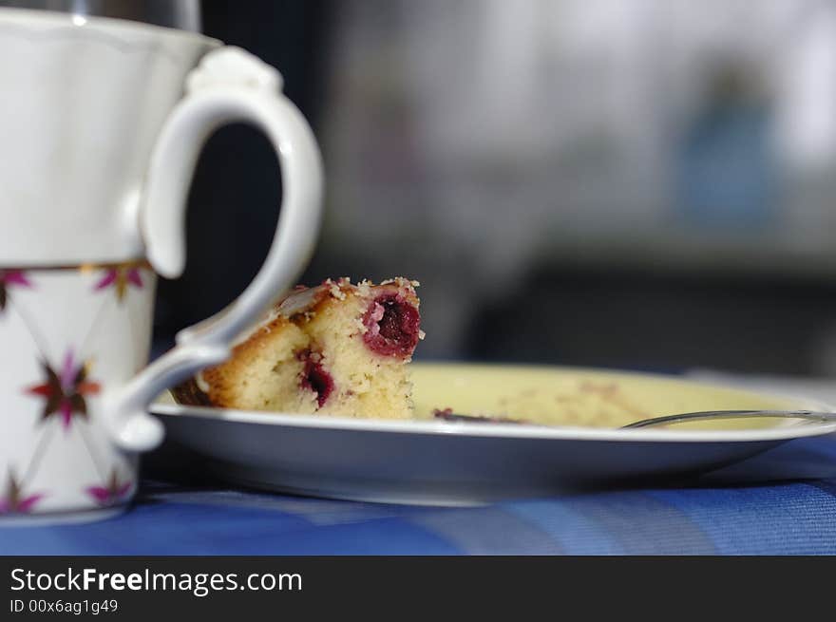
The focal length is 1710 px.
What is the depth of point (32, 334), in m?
0.379
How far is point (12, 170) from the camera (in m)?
0.371
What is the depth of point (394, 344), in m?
0.467
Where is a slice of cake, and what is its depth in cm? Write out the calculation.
Location: (322, 355)
Opposite edges: (174, 395), (419, 327)
Apparent span = sqrt((419 - 174)**2 + (395 - 327)**2) = 254 px
True span ~ 6.8 cm
Depth = focal length * true span / apparent span = 1710 * 6.8 / 254 = 45.8 cm
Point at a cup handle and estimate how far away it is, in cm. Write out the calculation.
Location: (165, 220)
Opposite edges: (151, 448), (265, 64)
Apparent span = sqrt((265 - 151)**2 + (448 - 64)**2) = 401 px
True span ~ 8.8 cm
Depth = focal length * true span / apparent span = 1710 * 8.8 / 401 = 37.5 cm
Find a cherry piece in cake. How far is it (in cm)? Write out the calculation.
Location: (391, 326)
Opposite edges: (388, 293), (395, 355)
Apparent span = sqrt((395 - 388)**2 + (355 - 293)**2) = 62 px
True span ~ 1.7 cm
Depth = focal length * true span / apparent span = 1710 * 1.7 / 62 = 46.9 cm
